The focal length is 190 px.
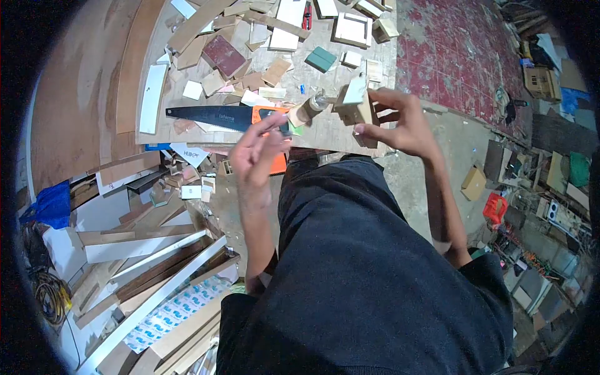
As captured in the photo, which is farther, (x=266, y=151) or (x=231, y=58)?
(x=231, y=58)

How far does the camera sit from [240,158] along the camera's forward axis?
25.2 centimetres

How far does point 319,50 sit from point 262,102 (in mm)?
288

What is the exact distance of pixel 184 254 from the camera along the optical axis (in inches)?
52.31

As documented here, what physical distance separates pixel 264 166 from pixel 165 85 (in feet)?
2.519

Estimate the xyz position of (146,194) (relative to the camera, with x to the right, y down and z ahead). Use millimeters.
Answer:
(-1348, 2, 1159)

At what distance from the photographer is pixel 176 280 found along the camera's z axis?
1103 millimetres

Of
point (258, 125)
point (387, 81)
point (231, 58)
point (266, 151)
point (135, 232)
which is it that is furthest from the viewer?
point (135, 232)

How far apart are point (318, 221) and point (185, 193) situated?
57.59 inches

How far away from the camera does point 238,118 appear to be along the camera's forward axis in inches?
24.61

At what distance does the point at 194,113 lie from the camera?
60.0 centimetres

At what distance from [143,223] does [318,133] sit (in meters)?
1.366

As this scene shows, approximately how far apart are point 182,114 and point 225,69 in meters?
0.255

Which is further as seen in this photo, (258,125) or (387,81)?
(387,81)

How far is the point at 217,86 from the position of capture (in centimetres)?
55.7

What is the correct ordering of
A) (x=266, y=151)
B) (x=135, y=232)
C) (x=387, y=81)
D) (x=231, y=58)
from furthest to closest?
(x=135, y=232) > (x=387, y=81) > (x=231, y=58) > (x=266, y=151)

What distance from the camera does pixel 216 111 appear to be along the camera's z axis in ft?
1.992

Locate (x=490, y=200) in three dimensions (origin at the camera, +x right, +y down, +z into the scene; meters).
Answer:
(2.380, 0.078, 1.700)

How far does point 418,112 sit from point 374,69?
52.3 cm

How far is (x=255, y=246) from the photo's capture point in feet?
1.006

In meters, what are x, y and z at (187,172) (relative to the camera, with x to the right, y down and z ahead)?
(-1.026, -0.176, 1.361)

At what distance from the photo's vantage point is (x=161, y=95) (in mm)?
539
